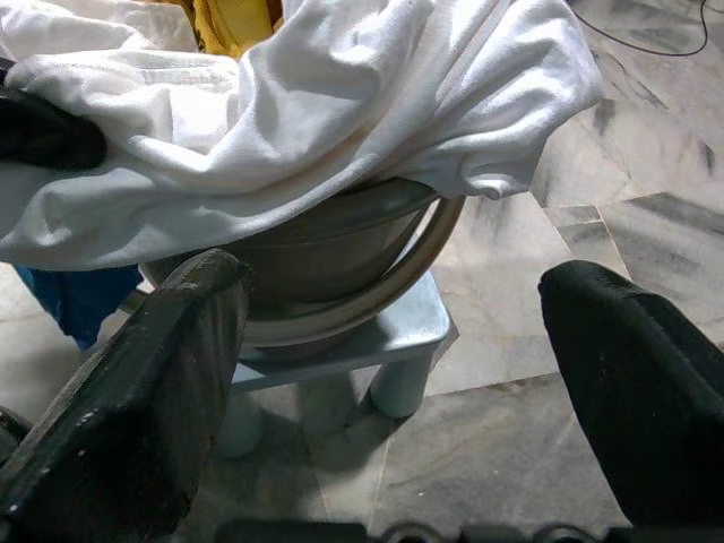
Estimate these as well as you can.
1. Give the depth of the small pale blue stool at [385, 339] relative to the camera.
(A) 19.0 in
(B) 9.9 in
A
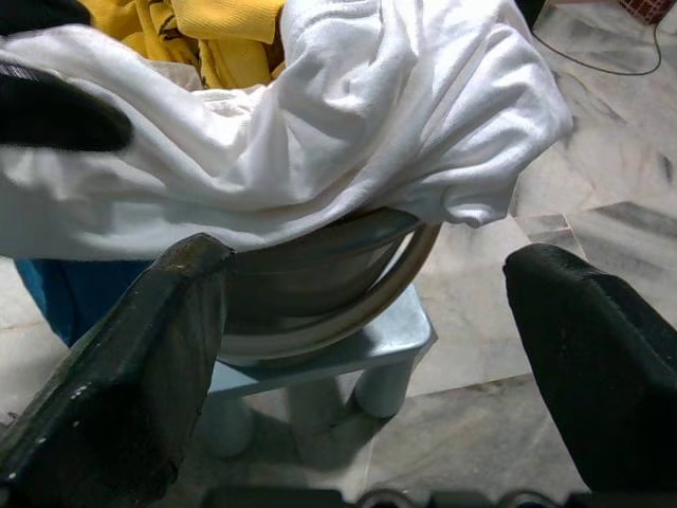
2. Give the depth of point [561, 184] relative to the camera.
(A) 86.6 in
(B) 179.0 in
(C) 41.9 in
C
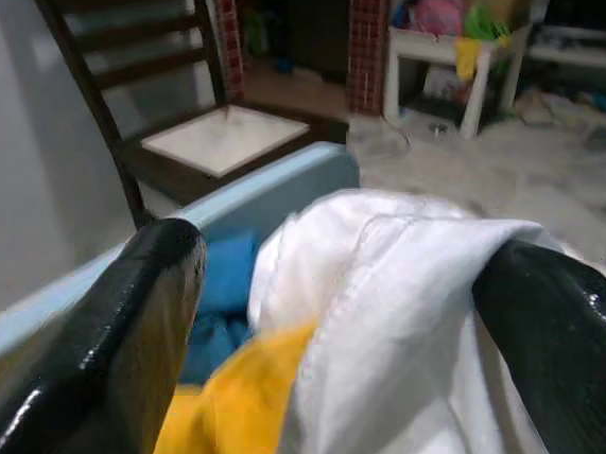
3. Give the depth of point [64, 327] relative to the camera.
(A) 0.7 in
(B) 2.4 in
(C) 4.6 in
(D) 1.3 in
B
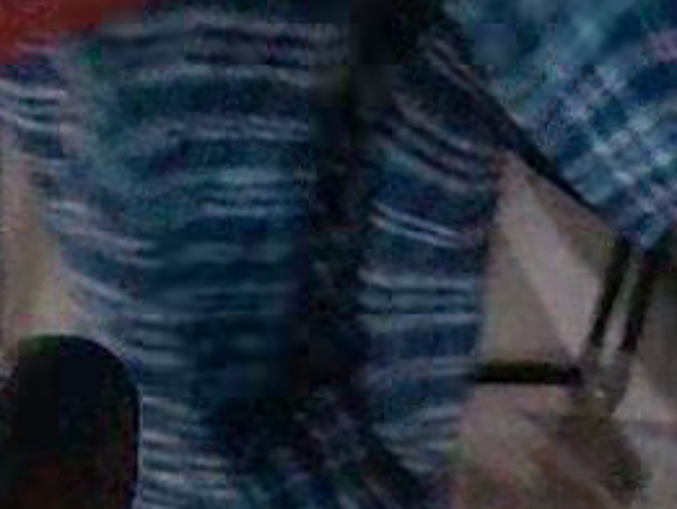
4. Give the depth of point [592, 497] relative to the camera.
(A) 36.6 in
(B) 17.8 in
A
